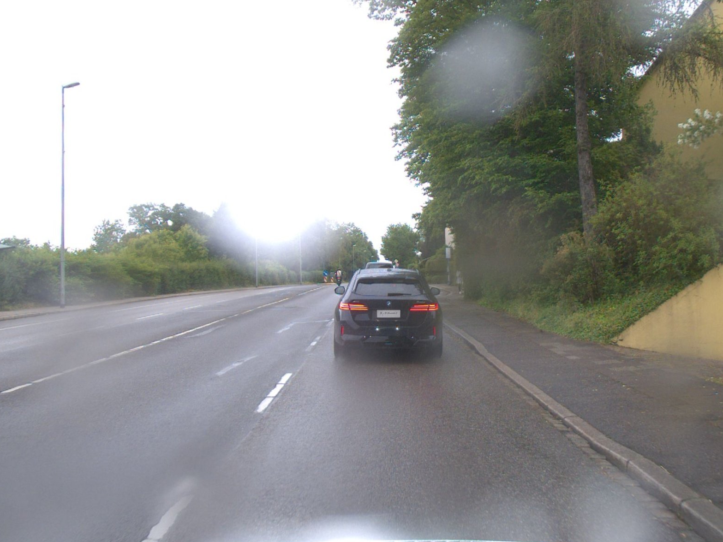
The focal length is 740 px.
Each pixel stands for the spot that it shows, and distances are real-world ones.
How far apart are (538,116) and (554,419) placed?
41.4 ft

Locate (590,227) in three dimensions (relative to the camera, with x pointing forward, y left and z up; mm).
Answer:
(17617, -5491, 1000)

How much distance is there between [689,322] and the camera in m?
14.8

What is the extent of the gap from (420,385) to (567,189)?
1097 cm

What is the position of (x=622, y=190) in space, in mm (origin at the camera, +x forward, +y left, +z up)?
(15789, -5620, 1650)

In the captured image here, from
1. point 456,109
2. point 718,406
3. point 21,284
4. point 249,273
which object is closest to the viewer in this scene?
point 718,406

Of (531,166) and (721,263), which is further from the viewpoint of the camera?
(531,166)

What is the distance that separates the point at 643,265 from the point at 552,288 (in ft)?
13.5

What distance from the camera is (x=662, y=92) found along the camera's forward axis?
2460cm

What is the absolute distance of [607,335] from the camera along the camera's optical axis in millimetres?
14309

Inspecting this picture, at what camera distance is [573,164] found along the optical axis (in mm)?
18399

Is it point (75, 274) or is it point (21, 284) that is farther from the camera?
point (75, 274)

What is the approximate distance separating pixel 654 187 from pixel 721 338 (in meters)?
3.31

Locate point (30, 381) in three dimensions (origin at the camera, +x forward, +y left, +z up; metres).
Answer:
(10.43, 4.52, -1.45)

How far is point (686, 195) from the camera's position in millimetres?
14928

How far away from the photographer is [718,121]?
311 inches

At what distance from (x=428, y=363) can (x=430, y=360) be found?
6 centimetres

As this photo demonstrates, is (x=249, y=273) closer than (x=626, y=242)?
No

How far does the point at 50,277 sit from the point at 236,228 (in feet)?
119

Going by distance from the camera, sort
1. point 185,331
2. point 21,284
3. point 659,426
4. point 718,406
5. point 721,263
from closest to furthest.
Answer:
point 659,426
point 718,406
point 721,263
point 185,331
point 21,284

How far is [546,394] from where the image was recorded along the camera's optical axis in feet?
29.6

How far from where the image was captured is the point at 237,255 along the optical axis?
74600mm

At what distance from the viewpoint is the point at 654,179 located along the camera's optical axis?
1627cm
